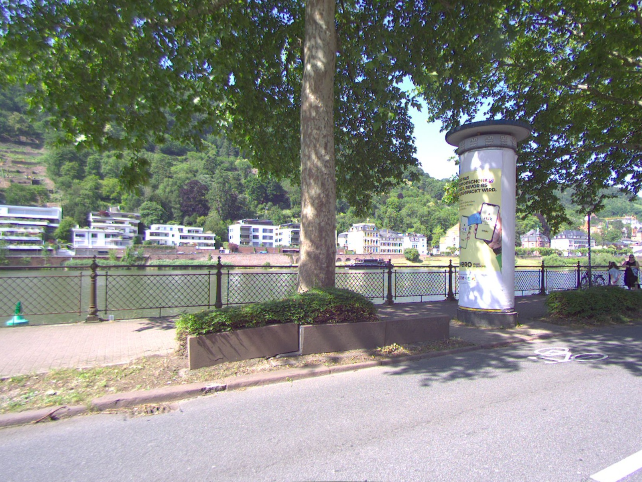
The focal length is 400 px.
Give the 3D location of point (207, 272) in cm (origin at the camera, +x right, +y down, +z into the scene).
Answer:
(-264, 71, 938)

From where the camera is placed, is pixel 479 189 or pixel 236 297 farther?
pixel 236 297

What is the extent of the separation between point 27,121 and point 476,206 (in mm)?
9015

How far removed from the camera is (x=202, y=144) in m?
10.9

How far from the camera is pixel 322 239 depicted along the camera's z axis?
6834mm

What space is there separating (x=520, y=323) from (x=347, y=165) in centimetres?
783

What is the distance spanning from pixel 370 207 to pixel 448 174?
733 cm

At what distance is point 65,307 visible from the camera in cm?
805

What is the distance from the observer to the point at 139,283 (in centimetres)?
862

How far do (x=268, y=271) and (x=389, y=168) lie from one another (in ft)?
20.0

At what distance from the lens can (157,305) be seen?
28.8ft

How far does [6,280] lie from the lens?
7.57 m

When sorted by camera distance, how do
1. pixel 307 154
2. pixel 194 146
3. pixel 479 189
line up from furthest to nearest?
pixel 194 146 > pixel 479 189 > pixel 307 154

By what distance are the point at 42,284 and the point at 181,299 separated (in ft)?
8.36

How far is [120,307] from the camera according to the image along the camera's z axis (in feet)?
27.6

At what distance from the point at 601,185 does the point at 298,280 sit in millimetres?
17181

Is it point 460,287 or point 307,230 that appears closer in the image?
point 307,230

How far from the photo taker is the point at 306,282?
6.69m

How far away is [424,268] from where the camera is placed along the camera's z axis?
12.4 meters

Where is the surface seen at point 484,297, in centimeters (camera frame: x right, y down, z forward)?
(356, 119, 842)

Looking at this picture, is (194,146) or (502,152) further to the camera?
(194,146)

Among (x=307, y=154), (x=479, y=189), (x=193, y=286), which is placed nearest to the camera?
(x=307, y=154)

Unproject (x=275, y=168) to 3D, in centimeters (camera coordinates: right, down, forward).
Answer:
(-167, -257, 1464)
